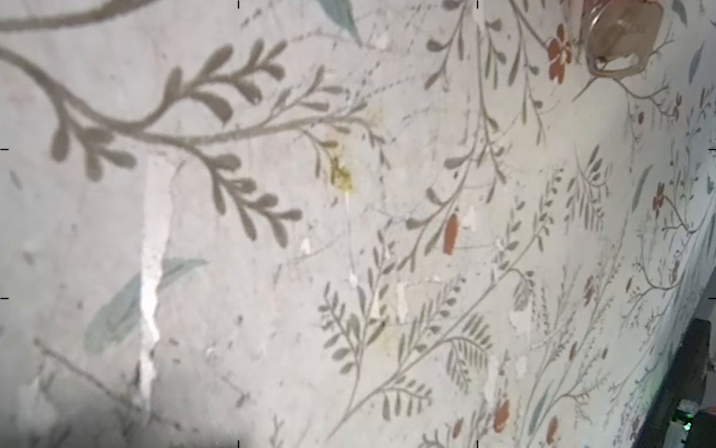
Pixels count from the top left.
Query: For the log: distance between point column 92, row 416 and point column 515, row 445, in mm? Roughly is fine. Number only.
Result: 182
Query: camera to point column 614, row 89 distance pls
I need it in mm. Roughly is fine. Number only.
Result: 258
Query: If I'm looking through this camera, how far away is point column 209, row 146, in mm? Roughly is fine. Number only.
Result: 98
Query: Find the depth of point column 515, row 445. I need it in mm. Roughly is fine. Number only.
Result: 231
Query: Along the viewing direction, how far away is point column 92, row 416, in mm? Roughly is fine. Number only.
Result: 86
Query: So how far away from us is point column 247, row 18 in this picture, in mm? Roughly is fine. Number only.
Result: 100
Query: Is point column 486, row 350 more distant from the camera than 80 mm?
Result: Yep.
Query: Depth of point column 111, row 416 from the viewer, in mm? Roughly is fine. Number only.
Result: 89
